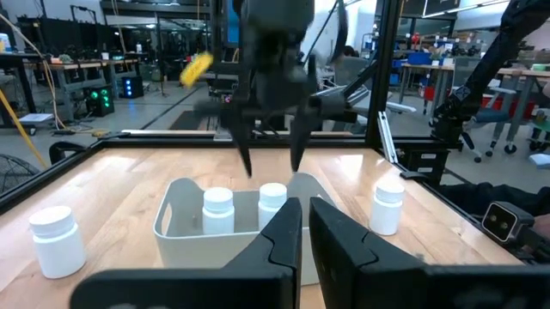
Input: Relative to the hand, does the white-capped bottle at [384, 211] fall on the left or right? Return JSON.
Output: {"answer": "right"}
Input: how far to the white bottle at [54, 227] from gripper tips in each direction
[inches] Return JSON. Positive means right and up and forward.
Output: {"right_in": -9.7, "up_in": -4.5, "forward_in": 6.0}
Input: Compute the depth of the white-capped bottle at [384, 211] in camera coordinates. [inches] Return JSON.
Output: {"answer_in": 15.5}
